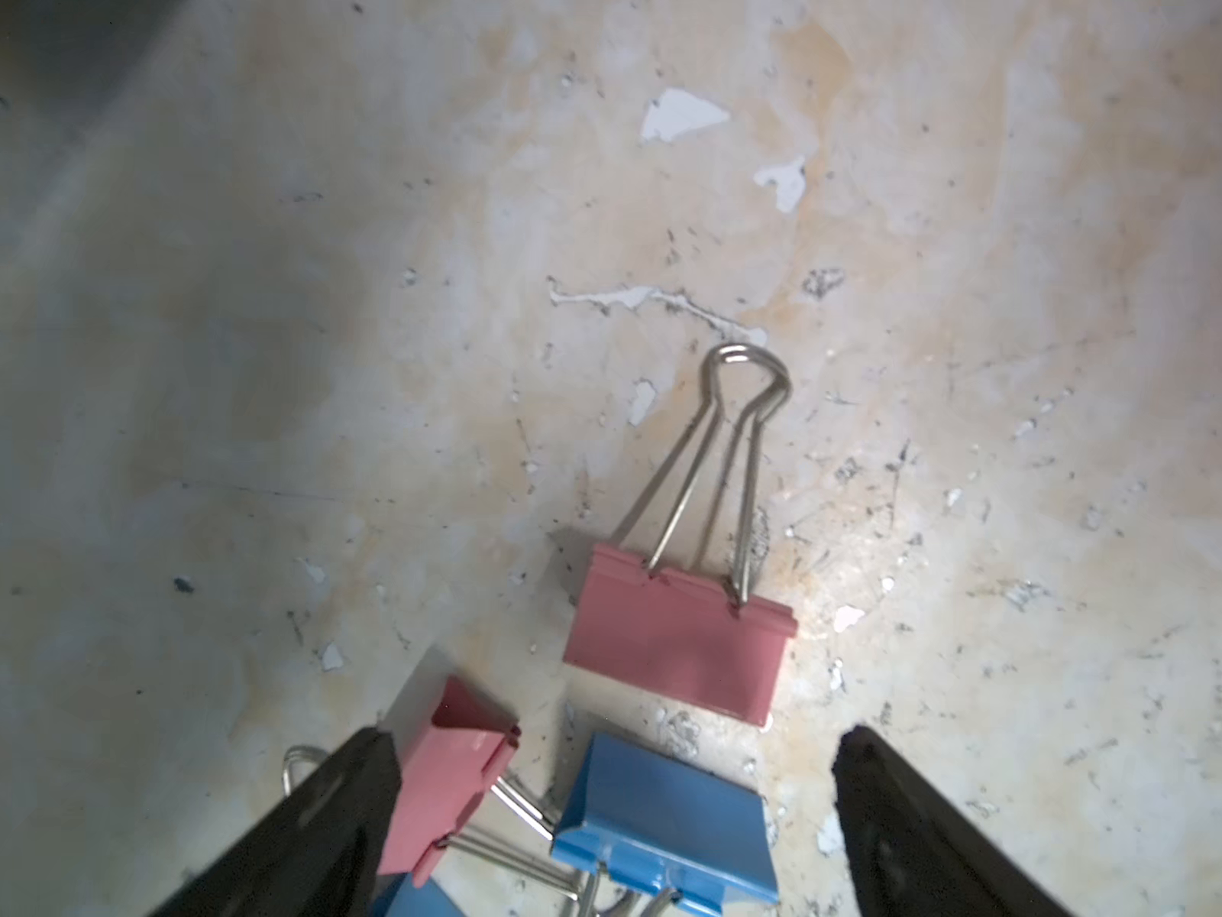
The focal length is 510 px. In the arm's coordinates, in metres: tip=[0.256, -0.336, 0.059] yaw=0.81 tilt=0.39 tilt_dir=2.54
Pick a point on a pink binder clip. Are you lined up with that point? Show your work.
Pink binder clip: pixel (675, 635)
Where the gripper would land: (633, 674)
Gap right in the picture ≈ 0.011 m
Gap up in the picture ≈ 0.009 m
Picture right, in the arm's axes = (cos(yaw), sin(yaw)) = (cos(0.81), sin(0.81)) = (0.689, 0.724)
Picture up, in the arm's axes = (-sin(yaw), cos(yaw)) = (-0.724, 0.689)
Move = gap right × picture right + gap up × picture up = 0.011 × (0.689, 0.724) + 0.009 × (-0.724, 0.689) = (0.001, 0.014) m
Target = tip + move = (0.256, -0.336) + (0.001, 0.014) = (0.257, -0.322) m
Length of the move = √(0.001² + 0.014²) = 0.014 m
Lined up (within 0.02 m)? 0.014 < 0.02, so yes
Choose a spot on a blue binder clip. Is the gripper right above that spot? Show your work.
Blue binder clip: pixel (655, 823)
Where the gripper would land: (633, 674)
Gap right in the picture ≈ 0.006 m
Gap up in the picture ≈ -0.036 m
Picture right, in the arm's axes = (cos(yaw), sin(yaw)) = (cos(0.81), sin(0.81)) = (0.689, 0.724)
Picture up, in the arm's axes = (-sin(yaw), cos(yaw)) = (-0.724, 0.689)
Move = gap right × picture right + gap up × picture up = 0.006 × (0.689, 0.724) + (-0.036) × (-0.724, 0.689) = (0.030, -0.020) m
Target = tip + move = (0.256, -0.336) + (0.030, -0.020) = (0.286, -0.356) m
Length of the move = √(0.030² + (-0.020)²) = 0.036 m
Lined up (within 0.02 m)? 0.036 ≥ 0.02, so no
